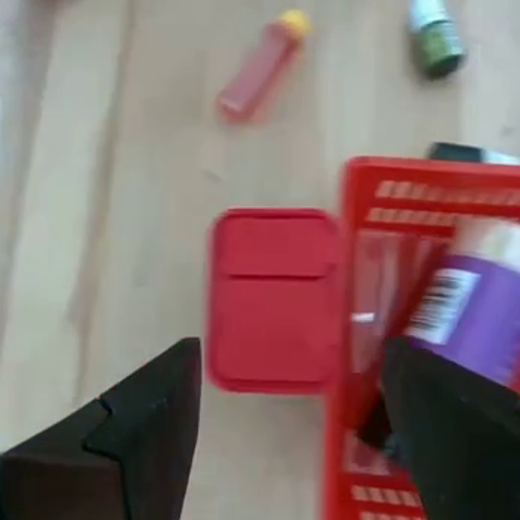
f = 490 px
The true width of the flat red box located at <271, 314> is 4.5 centimetres.
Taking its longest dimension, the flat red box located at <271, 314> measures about 6.4 centimetres.
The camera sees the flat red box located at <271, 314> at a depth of 16.7 centimetres.
